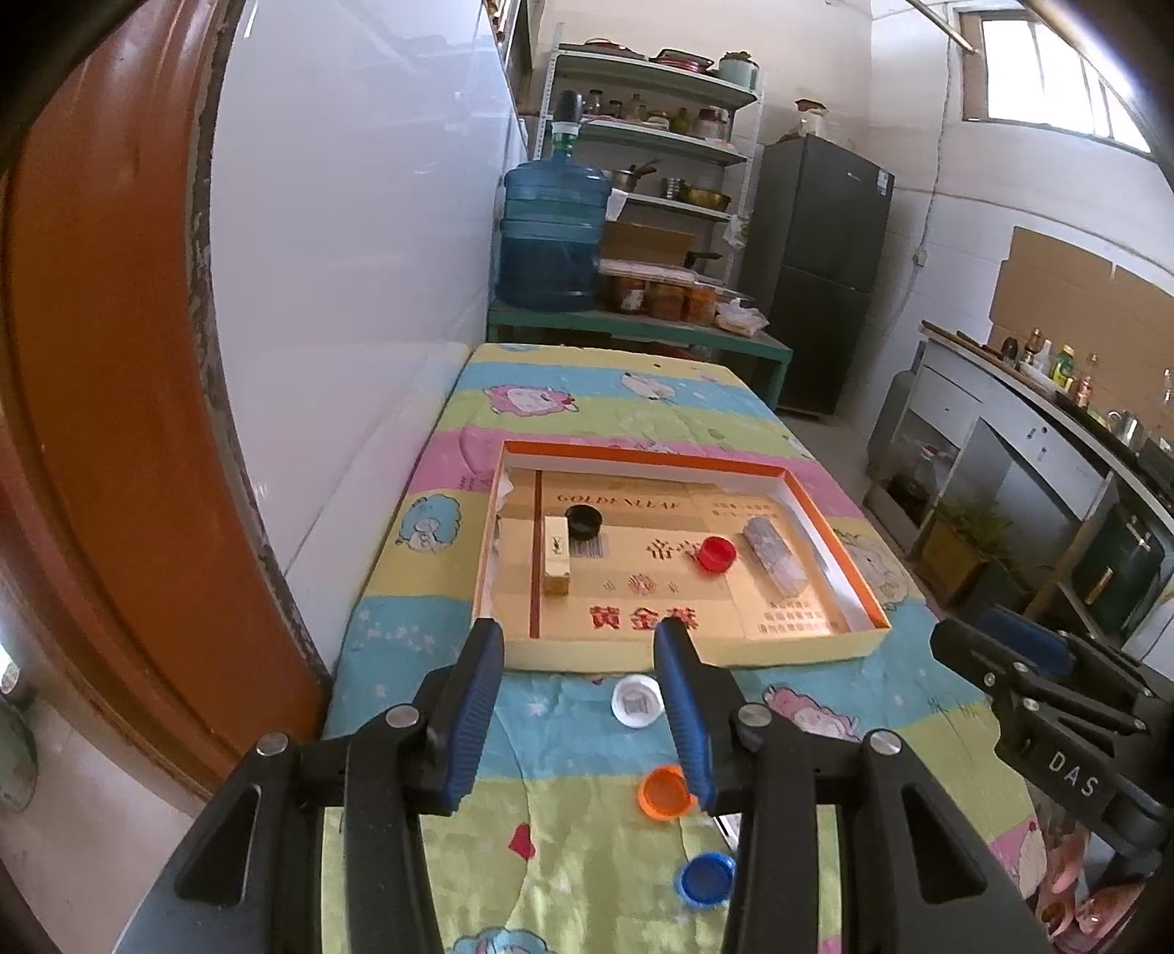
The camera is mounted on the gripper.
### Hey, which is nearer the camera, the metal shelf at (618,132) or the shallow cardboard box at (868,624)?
shallow cardboard box

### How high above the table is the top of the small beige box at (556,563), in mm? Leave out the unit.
25

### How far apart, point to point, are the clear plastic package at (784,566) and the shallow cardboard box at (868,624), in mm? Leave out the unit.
87

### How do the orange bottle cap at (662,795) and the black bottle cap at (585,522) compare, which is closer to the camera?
orange bottle cap

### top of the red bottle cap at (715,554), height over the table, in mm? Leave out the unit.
16

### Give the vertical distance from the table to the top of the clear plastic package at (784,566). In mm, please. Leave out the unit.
25

